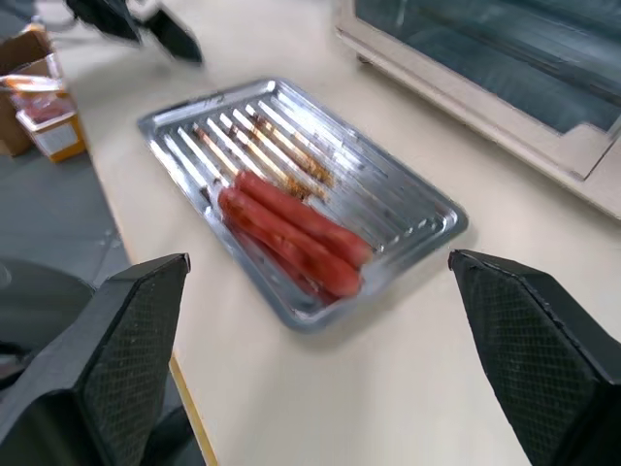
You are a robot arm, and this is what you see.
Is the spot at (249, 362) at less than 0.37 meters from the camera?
yep
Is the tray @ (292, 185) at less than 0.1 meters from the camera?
nope
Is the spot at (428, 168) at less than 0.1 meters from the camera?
nope
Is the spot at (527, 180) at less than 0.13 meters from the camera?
nope
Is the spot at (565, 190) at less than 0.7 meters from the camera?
yep
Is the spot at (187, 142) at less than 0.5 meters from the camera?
yep
